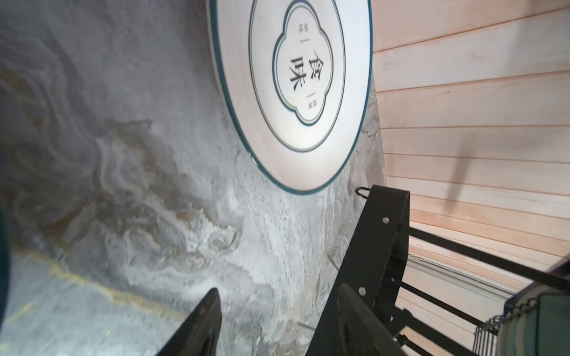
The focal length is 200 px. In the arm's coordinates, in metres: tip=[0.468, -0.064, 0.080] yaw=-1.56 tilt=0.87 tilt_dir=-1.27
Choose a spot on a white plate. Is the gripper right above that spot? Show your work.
White plate: pixel (291, 52)
Where the gripper would land: (204, 248)
Gap right in the image: about 0.086 m
Gap up in the image: about 0.130 m
Image right, in the arm's axes = (cos(yaw), sin(yaw)) = (cos(-1.56), sin(-1.56)) = (0.011, -1.000)
Image up, in the arm's axes = (-sin(yaw), cos(yaw)) = (1.000, 0.011)
Move = gap right * image right + gap up * image up = 0.086 * (0.011, -1.000) + 0.130 * (1.000, 0.011) = (0.131, -0.085) m
Target = tip + move = (0.468, -0.064) + (0.131, -0.085) = (0.599, -0.149) m
Distance to move = sqrt(0.131^2 + (-0.085)^2) = 0.156 m
Lined up (within 0.02 m)? 0.156 >= 0.02, so no
